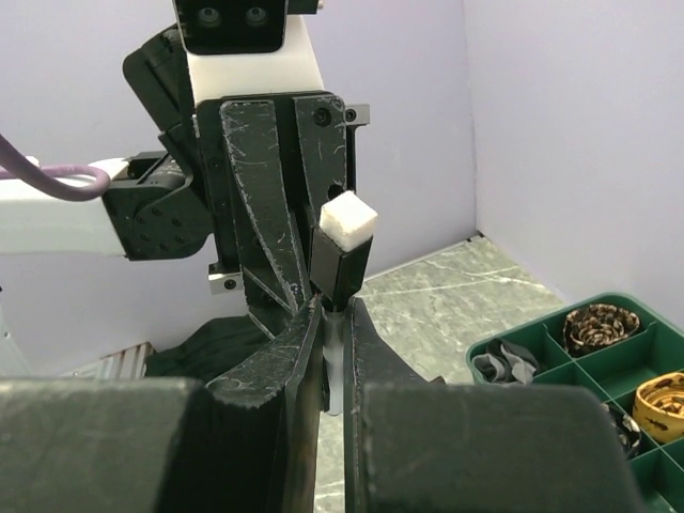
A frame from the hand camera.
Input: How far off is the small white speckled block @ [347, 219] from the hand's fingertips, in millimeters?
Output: 53
